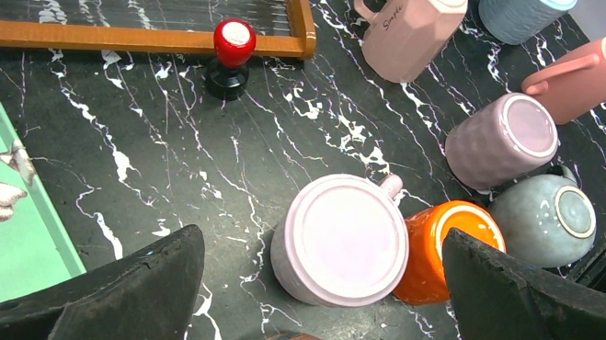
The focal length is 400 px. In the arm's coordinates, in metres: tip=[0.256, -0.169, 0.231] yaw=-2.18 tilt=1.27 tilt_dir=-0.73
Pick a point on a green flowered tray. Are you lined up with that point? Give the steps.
Green flowered tray: pixel (12, 256)
Spot straight below the gripper: (235, 293)
Offset right in the picture ~ -0.165 m
Offset up in the picture ~ 0.019 m
Picture right, in the arm's axes = (cos(yaw), sin(yaw)) = (cos(-2.18), sin(-2.18)) = (-0.572, -0.820)
Picture up, in the arm's axes = (-sin(yaw), cos(yaw)) = (0.820, -0.572)
Move = offset right * picture right + offset up * picture up = -0.165 * (-0.572, -0.820) + 0.019 * (0.820, -0.572) = (0.110, 0.124) m
Target = tip + move = (0.256, -0.169) + (0.110, 0.124) = (0.366, -0.045) m
Length of the move = sqrt(0.110**2 + 0.124**2) = 0.166 m
Lined up (within 0.02 m)? 0.166 >= 0.02, so no
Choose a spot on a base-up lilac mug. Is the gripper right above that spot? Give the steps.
Base-up lilac mug: pixel (339, 243)
Spot straight below the gripper: (235, 293)
Offset right in the picture ~ 0.061 m
Offset up in the picture ~ 0.031 m
Picture right, in the arm's axes = (cos(yaw), sin(yaw)) = (cos(-2.18), sin(-2.18)) = (-0.572, -0.820)
Picture up, in the arm's axes = (-sin(yaw), cos(yaw)) = (0.820, -0.572)
Move = offset right * picture right + offset up * picture up = 0.061 * (-0.572, -0.820) + 0.031 * (0.820, -0.572) = (-0.009, -0.068) m
Target = tip + move = (0.256, -0.169) + (-0.009, -0.068) = (0.247, -0.237) m
Length of the move = sqrt((-0.009)**2 + (-0.068)**2) = 0.069 m
Lined up (within 0.02 m)? 0.069 >= 0.02, so no
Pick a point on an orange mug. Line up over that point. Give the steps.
Orange mug: pixel (420, 289)
Spot straight below the gripper: (235, 293)
Offset right in the picture ~ 0.154 m
Offset up in the picture ~ 0.004 m
Picture right, in the arm's axes = (cos(yaw), sin(yaw)) = (cos(-2.18), sin(-2.18)) = (-0.572, -0.820)
Picture up, in the arm's axes = (-sin(yaw), cos(yaw)) = (0.820, -0.572)
Move = offset right * picture right + offset up * picture up = 0.154 * (-0.572, -0.820) + 0.004 * (0.820, -0.572) = (-0.085, -0.129) m
Target = tip + move = (0.256, -0.169) + (-0.085, -0.129) = (0.171, -0.298) m
Length of the move = sqrt((-0.085)**2 + (-0.129)**2) = 0.154 m
Lined up before the move (within 0.02 m)? 0.154 >= 0.02, so no
